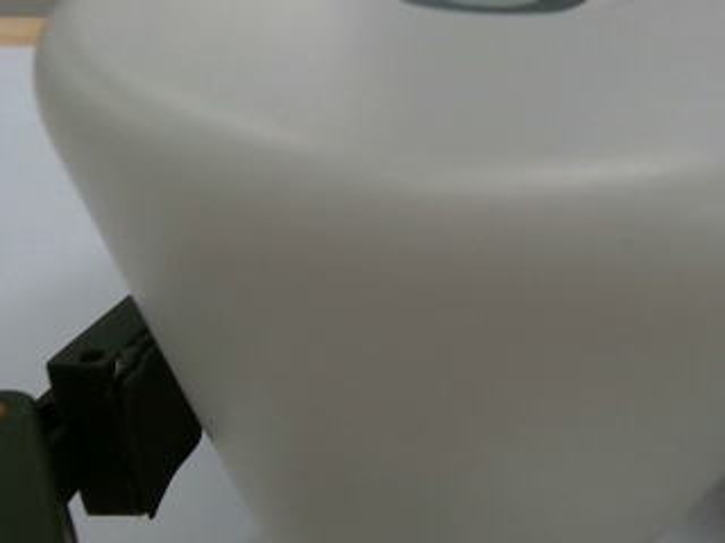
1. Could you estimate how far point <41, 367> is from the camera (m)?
~0.169 m
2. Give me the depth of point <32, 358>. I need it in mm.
~171 mm
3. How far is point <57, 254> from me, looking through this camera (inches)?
~8.0 in
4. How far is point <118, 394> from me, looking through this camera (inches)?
~2.8 in
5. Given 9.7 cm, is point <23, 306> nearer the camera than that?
Nope
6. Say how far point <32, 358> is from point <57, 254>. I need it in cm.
~5.1 cm
